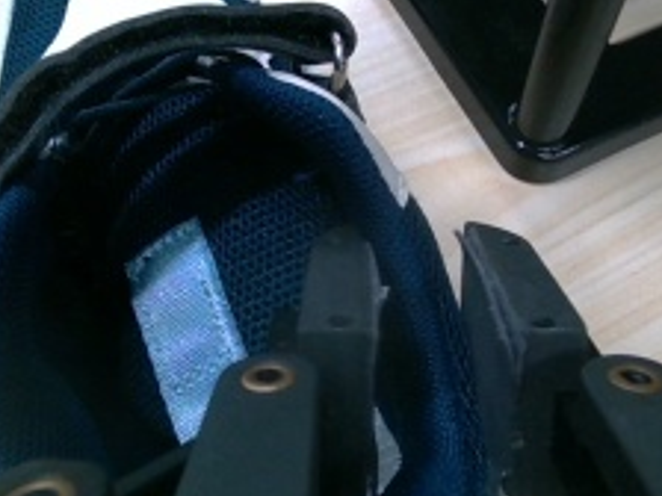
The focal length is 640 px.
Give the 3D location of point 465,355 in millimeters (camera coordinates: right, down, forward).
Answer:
(21, 17, 100)

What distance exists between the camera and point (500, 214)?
7.30 inches

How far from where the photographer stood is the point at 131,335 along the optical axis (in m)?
0.158

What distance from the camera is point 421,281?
10.4cm

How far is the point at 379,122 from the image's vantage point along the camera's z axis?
0.658ft

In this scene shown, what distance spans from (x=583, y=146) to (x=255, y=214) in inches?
3.75

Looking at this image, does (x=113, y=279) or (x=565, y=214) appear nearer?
(x=113, y=279)

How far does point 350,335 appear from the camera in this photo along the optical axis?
0.076 meters

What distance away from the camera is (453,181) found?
19.1 cm

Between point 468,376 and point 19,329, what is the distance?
0.237 feet

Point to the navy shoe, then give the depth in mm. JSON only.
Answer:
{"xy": [175, 249], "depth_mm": 157}

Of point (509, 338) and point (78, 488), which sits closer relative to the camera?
point (78, 488)

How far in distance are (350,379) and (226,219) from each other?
8.7 cm

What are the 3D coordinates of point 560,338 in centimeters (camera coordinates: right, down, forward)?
(2.8, 1.1, 7.8)

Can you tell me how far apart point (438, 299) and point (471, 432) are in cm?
2.3

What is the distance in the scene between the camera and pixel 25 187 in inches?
4.45

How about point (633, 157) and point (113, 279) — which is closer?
point (113, 279)

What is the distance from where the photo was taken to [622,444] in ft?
0.196
